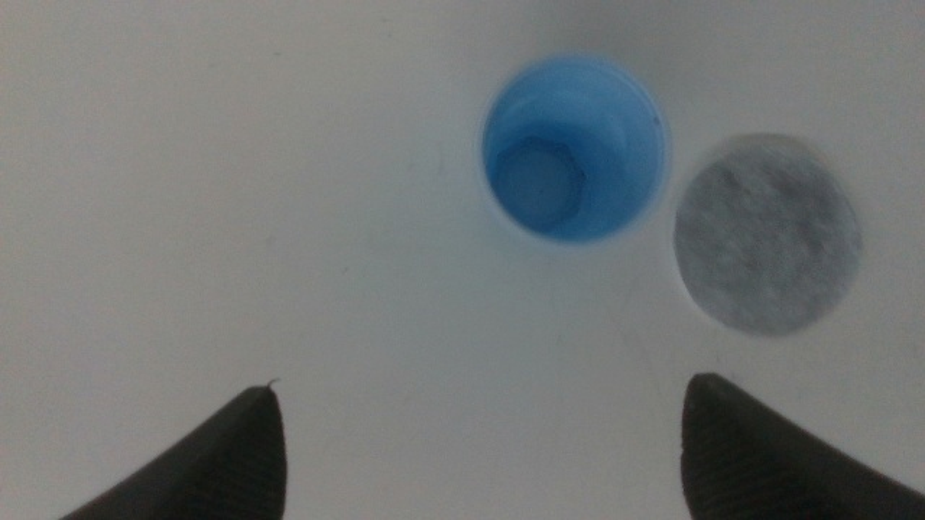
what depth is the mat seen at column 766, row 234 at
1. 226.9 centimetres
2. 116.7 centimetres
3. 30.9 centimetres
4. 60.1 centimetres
3. 30.9 centimetres
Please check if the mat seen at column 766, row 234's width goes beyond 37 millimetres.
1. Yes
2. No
1. Yes
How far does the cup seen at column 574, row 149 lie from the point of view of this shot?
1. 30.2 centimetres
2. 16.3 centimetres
1. 30.2 centimetres
